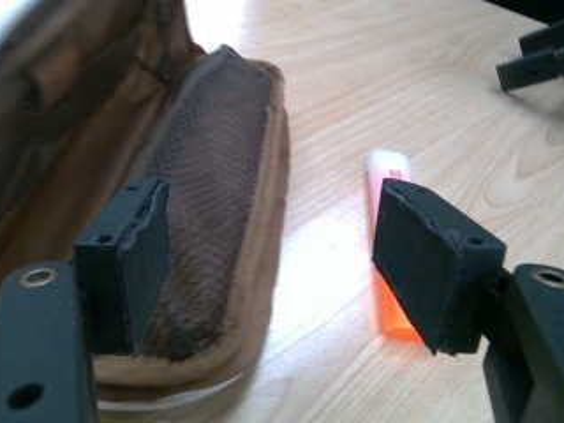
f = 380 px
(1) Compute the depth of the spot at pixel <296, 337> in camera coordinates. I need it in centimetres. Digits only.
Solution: 17.2
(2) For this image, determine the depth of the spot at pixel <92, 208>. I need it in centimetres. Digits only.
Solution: 19.4
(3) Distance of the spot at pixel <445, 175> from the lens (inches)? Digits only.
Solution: 10.3
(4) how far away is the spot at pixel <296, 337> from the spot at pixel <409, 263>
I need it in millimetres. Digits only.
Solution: 93
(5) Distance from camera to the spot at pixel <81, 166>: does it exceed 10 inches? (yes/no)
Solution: no
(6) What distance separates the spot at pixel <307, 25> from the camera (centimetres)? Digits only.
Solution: 39.0
